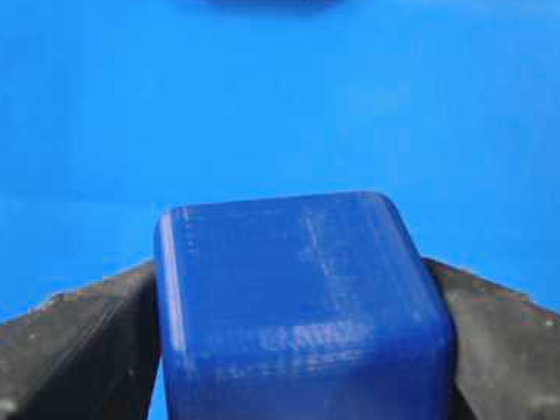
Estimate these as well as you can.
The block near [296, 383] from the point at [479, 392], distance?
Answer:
approx. 20 millimeters
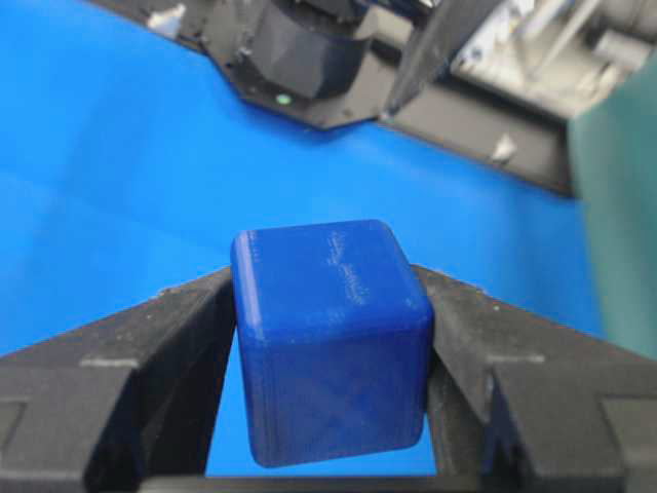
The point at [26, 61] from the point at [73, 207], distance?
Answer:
approx. 159 millimeters
